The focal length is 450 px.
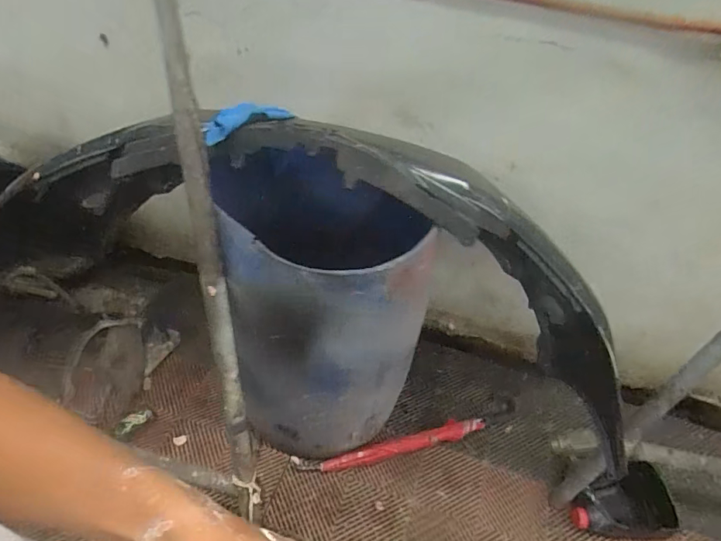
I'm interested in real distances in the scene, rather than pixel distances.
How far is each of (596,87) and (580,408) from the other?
1035 millimetres

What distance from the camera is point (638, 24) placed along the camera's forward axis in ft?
3.39

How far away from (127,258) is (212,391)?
0.86 meters

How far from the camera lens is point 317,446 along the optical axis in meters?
1.34

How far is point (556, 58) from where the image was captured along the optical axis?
113.8cm

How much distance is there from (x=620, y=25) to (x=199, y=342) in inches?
65.97

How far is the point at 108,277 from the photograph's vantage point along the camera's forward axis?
196.2 cm

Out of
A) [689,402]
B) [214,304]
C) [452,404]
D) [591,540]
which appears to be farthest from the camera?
[689,402]

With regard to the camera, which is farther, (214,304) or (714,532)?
(714,532)

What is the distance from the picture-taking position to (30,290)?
61.29 inches

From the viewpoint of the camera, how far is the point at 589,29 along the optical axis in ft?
3.51

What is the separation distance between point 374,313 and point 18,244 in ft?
4.08

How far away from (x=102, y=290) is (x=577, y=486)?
6.230 feet

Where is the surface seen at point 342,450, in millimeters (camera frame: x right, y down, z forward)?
(-57, 566, 1421)

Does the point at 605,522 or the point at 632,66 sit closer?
the point at 632,66

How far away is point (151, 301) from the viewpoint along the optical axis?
1.89 metres

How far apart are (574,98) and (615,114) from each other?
0.13m

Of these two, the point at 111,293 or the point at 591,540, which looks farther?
the point at 111,293

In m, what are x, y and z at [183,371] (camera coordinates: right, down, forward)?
(-0.633, 0.362, 1.618)

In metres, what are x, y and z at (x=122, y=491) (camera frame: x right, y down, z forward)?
(-0.174, 0.162, 0.332)

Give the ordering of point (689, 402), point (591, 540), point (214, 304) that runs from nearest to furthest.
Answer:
point (214, 304)
point (591, 540)
point (689, 402)

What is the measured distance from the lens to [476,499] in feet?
4.61

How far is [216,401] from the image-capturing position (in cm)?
155.9
